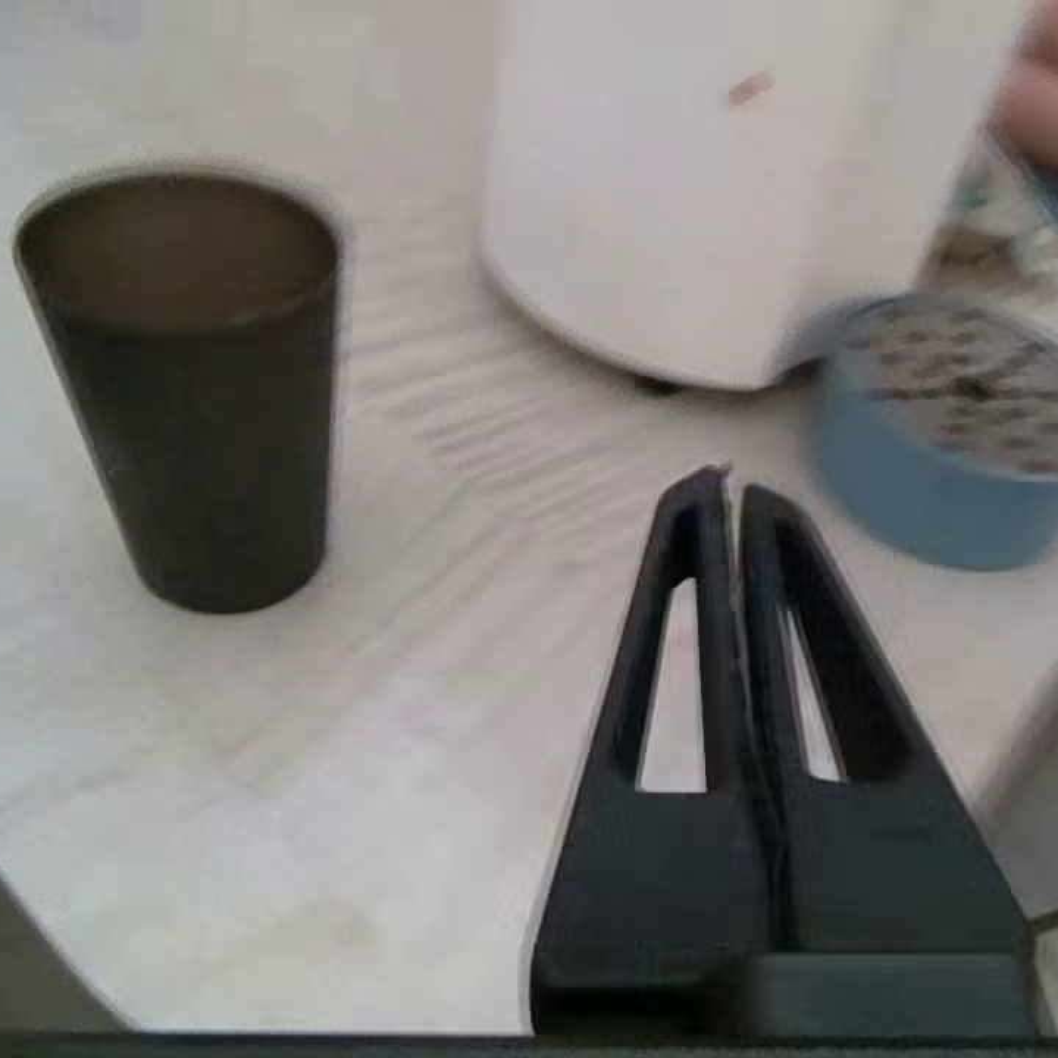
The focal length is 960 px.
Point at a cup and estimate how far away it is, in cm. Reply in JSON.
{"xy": [181, 259], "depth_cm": 28.5}
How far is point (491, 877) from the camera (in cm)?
26.4
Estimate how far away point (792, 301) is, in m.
0.394
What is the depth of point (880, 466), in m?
0.381
